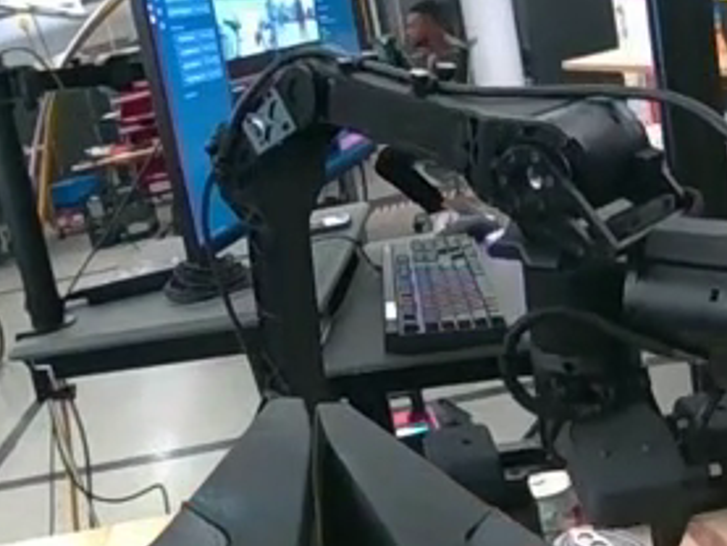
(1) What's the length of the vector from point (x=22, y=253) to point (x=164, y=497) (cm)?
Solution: 170.3 cm
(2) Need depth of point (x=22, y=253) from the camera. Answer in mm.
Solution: 1141 mm
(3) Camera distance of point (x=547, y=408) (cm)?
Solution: 48.6 cm
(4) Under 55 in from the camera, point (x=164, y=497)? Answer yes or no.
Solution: No
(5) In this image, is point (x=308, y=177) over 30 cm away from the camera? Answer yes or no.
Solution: Yes
